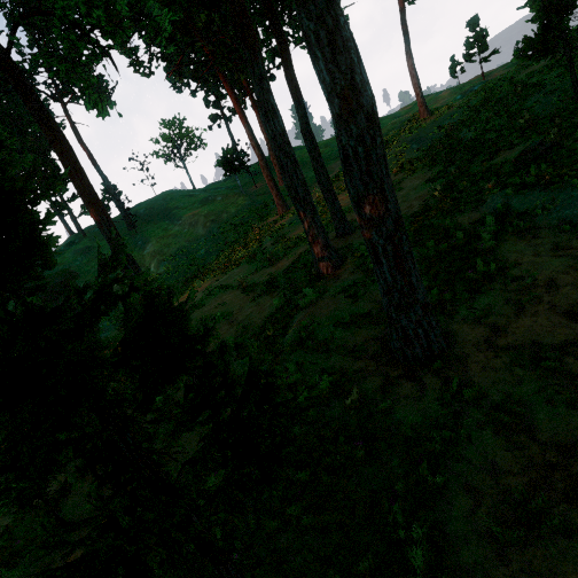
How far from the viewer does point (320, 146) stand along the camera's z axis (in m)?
54.5

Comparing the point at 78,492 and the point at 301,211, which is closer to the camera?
the point at 78,492

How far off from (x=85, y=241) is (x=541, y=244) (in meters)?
55.5

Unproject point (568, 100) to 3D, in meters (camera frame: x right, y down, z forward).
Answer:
(12.47, -8.44, 17.75)

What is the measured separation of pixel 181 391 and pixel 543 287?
10.8 m

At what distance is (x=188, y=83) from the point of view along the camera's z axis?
6124 cm

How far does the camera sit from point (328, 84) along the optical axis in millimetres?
6022

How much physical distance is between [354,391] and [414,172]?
20028 mm

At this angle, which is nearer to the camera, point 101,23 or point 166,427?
point 101,23

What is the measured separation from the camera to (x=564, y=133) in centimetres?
1393

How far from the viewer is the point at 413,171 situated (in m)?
23.8

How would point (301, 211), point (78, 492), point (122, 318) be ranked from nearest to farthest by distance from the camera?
point (78, 492)
point (301, 211)
point (122, 318)

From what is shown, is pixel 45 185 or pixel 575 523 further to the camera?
pixel 575 523

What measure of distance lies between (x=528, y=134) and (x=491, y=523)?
1753 cm

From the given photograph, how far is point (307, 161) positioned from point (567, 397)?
159ft

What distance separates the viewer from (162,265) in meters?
37.0

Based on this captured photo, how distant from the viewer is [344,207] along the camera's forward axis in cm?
2380

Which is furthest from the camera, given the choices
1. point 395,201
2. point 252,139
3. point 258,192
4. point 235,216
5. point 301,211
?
point 258,192

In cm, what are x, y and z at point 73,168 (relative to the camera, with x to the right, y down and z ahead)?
(-596, -332, 986)

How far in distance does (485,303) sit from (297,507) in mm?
6026

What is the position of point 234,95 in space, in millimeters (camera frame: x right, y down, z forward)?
(-4441, -15191, 29358)

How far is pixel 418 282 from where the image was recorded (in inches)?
280

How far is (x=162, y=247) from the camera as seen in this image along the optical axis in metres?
39.2
